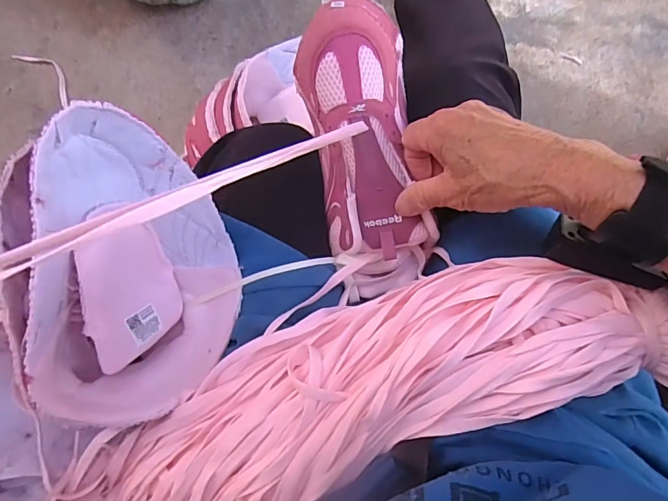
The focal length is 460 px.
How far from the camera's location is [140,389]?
348 millimetres

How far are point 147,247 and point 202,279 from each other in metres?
0.06

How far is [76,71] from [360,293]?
2.155ft

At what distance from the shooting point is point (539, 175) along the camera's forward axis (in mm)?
257

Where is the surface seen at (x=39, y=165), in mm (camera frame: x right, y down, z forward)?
(-160, -46, 258)

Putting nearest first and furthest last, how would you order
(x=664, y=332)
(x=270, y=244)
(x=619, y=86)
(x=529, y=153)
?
1. (x=529, y=153)
2. (x=664, y=332)
3. (x=270, y=244)
4. (x=619, y=86)

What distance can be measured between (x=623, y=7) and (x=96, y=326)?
0.84 metres

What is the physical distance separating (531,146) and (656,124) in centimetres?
60.4

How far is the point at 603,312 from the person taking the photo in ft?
0.99

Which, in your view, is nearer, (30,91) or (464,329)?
(464,329)

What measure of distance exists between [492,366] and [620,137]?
0.60 meters

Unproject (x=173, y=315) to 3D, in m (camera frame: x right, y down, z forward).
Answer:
(-0.133, 0.053, 0.390)

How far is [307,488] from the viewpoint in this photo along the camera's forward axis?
29.3 cm

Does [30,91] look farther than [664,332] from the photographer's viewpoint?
Yes

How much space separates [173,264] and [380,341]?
0.594ft

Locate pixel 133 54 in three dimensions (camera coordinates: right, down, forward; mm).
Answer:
(-323, -316, 752)

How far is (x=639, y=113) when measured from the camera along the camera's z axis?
70.4 cm

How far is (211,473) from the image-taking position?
311mm

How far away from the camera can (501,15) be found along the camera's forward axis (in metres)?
0.71

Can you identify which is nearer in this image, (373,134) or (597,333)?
(597,333)

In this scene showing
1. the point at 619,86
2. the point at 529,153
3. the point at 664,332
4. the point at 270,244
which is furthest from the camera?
the point at 619,86

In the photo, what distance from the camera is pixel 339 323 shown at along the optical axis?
33.8cm

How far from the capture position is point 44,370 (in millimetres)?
298
